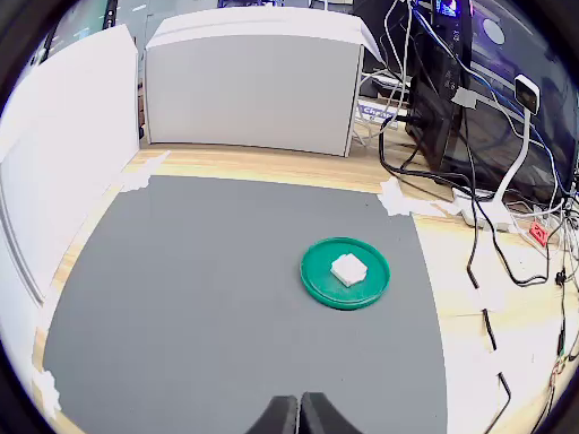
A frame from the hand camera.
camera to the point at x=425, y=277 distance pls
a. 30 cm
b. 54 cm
a. 30 cm
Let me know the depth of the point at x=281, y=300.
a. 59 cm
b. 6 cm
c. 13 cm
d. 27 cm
d. 27 cm
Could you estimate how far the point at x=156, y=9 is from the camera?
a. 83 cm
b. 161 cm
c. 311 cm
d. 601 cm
c. 311 cm
